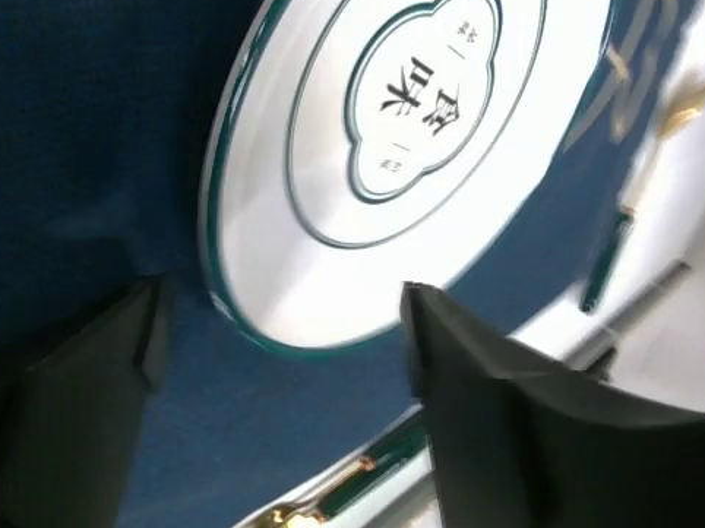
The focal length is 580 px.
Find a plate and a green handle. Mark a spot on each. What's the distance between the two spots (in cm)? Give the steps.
Plate: pixel (420, 51), depth ≈ 17.8 cm
Green handle: pixel (600, 275), depth ≈ 43.3 cm
Difference across the image ≈ 20.9 cm
Depth difference = 43.3 - 17.8 = 25.5 cm
Total distance = √(difference across the image² + depth difference²) = √(20.9² + 25.5²) = 33.0 cm
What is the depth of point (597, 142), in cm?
31.1
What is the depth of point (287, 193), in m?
0.170
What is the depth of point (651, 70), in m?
0.314
